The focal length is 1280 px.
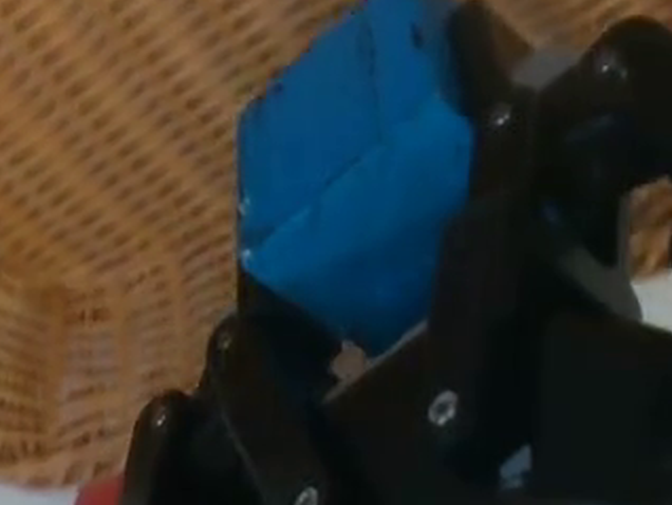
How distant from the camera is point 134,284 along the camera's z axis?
379 millimetres

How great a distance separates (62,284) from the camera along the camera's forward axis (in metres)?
0.39

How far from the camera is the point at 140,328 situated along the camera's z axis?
0.38 metres

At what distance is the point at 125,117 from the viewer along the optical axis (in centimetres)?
34.4

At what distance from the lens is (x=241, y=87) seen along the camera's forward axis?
33.6 centimetres

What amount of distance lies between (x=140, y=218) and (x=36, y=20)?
6.5cm

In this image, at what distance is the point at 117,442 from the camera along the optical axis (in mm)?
360

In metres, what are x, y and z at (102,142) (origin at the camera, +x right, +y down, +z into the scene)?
(-0.064, -0.030, 0.349)

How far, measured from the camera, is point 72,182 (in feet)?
1.18

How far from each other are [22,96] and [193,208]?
0.185ft

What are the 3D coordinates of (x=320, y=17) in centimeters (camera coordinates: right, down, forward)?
(-0.4, -5.8, 32.2)

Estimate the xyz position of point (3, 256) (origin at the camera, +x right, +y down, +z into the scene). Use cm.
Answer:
(-10.0, 0.1, 37.9)

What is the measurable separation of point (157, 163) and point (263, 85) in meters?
0.04

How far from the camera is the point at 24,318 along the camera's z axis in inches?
15.17

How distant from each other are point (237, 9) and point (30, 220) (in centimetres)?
9.5

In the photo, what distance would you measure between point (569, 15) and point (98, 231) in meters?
0.14

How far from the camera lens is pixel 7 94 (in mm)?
343
